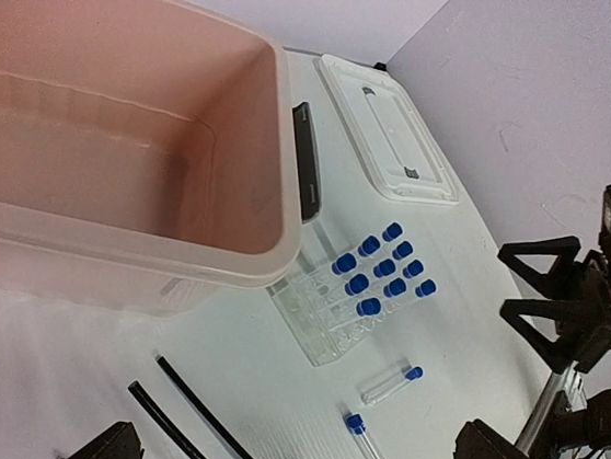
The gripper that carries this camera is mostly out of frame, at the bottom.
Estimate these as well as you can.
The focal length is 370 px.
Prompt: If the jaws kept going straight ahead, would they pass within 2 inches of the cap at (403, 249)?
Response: No.

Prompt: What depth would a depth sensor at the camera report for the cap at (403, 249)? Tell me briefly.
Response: Somewhere near 12.9 inches.

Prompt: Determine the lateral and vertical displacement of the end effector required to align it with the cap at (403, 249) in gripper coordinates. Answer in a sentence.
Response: Move the gripper 3.7 inches right and 1.8 inches down.

